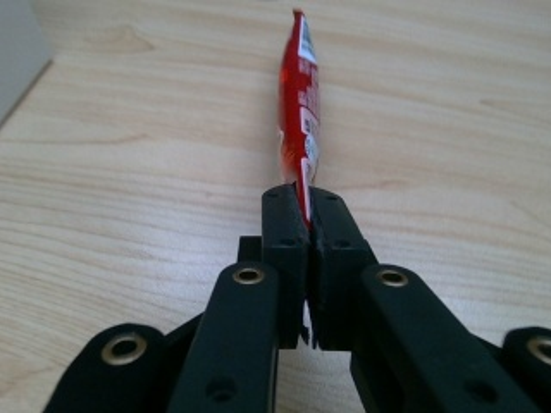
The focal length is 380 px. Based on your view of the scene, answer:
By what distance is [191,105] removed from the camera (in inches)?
6.90

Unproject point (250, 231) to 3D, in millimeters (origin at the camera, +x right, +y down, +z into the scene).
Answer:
(-9, 9, 141)

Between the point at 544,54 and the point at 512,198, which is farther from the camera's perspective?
the point at 544,54

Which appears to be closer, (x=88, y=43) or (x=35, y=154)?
(x=35, y=154)

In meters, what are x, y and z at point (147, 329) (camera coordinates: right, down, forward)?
(-0.021, 0.020, 0.061)

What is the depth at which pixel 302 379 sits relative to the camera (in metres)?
0.12

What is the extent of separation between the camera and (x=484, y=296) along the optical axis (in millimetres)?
134

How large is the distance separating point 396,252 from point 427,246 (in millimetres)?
13

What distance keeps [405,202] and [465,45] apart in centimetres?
12.6

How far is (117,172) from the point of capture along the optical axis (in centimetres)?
15.2

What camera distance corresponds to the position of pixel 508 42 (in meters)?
0.22

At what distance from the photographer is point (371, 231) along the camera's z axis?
0.14 m

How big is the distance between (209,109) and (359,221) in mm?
87

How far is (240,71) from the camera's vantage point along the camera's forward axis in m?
0.19

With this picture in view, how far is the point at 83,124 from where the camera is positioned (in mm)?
164

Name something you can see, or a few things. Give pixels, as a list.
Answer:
- red sachet (300,110)

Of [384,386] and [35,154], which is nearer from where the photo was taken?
[384,386]

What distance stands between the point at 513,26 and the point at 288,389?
0.25 m
